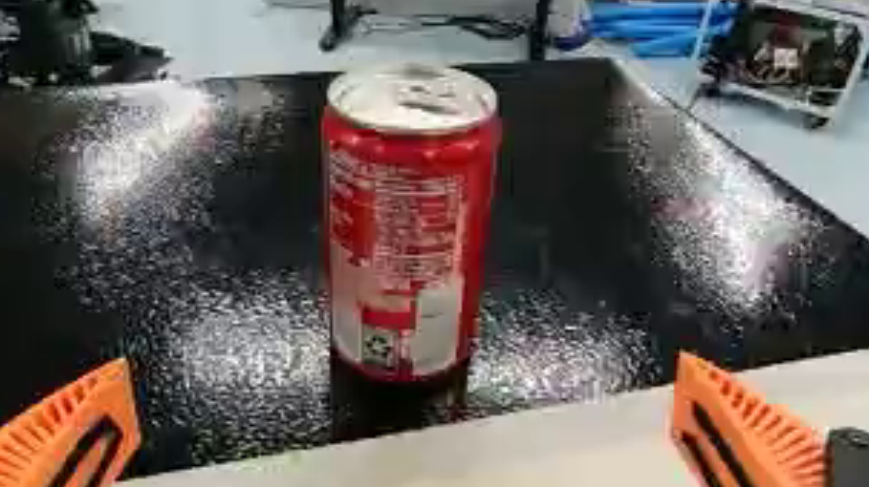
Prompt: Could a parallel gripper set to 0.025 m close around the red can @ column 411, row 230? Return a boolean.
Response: false

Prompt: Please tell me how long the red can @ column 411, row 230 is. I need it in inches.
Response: 4.4 in

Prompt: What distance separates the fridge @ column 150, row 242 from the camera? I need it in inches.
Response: 12.7 in

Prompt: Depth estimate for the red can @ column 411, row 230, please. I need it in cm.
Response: 21.2 cm

